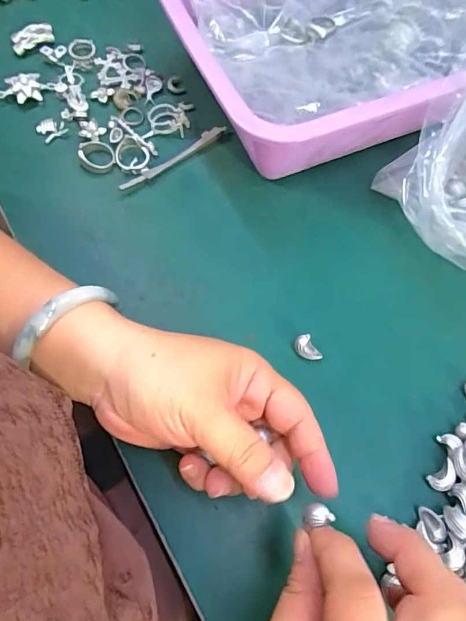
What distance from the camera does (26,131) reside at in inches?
14.66

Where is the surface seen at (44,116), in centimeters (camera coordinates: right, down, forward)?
(-15.5, -15.8, 38.1)

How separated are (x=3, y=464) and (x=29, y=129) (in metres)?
0.298

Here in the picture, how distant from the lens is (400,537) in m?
0.192

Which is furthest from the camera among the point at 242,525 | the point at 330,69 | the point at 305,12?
the point at 305,12

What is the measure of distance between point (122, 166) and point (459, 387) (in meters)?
0.296

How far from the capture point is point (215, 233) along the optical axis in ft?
1.138

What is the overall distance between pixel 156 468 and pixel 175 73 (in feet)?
1.072

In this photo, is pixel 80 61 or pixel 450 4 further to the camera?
pixel 80 61

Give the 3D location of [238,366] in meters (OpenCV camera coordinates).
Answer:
(0.003, 0.028, 0.227)

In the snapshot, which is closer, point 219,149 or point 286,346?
point 286,346

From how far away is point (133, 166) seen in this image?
36.4 centimetres

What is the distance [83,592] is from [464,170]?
37.6 centimetres

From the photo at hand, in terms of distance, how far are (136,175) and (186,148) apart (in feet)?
0.156

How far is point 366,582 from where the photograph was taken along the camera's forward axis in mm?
173

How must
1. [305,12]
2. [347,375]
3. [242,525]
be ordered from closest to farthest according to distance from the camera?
[242,525]
[347,375]
[305,12]

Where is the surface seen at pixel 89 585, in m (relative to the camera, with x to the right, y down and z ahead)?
(-0.053, 0.102, 0.168)

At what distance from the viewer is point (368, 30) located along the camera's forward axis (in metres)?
0.374

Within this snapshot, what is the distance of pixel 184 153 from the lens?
368 millimetres

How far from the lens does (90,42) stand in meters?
0.403

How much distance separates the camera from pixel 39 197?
13.72 inches

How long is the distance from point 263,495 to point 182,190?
0.240 meters
